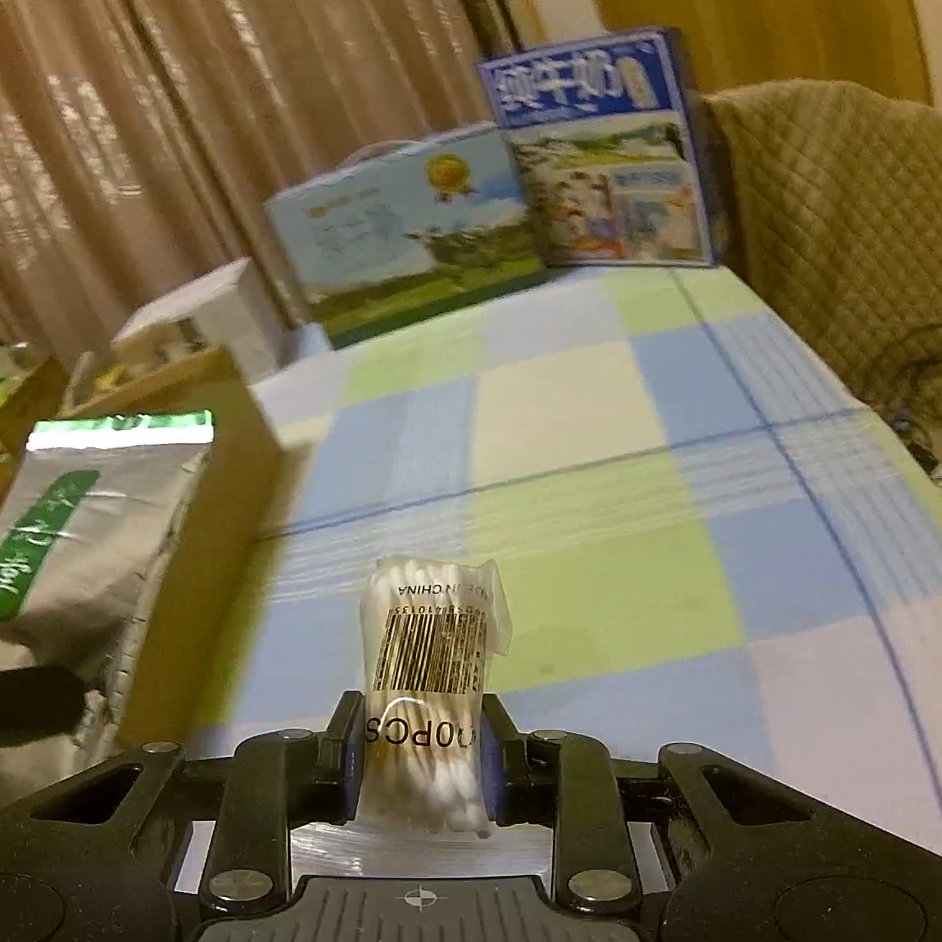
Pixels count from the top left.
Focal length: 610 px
Is a barcode sticker visible? Yep
